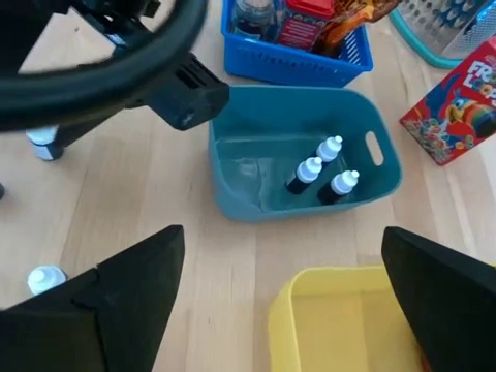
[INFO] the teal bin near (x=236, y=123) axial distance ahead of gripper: 200 mm.
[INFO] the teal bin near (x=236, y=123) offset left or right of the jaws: Left 28 mm.
